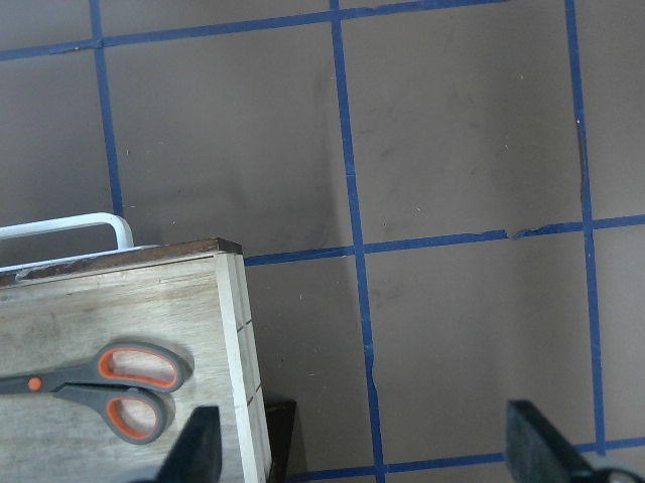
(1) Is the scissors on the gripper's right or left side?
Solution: left
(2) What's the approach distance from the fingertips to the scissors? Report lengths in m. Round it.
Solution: about 0.20 m
